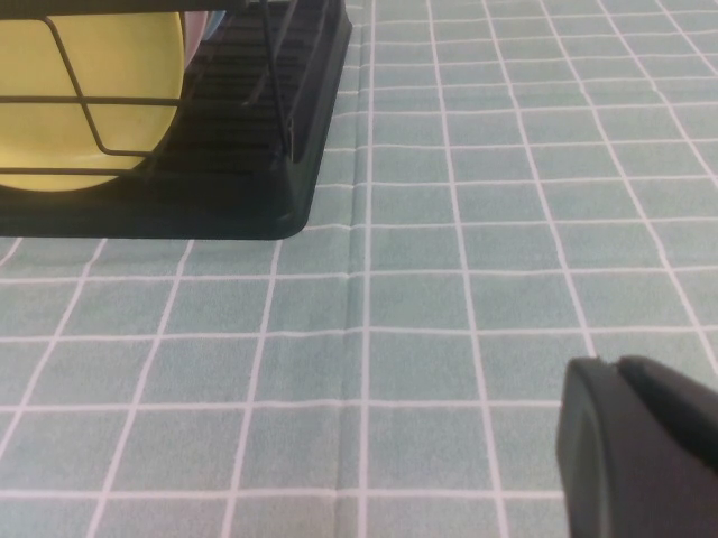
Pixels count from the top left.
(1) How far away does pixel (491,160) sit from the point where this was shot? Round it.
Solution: 16 inches
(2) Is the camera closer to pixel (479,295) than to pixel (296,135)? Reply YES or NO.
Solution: YES
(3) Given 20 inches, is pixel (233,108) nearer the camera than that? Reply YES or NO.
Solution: YES
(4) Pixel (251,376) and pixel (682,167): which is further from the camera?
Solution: pixel (682,167)
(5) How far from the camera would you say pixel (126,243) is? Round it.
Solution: 14 inches
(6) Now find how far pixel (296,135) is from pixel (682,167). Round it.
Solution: 9 inches
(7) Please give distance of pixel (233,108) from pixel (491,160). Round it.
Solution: 6 inches
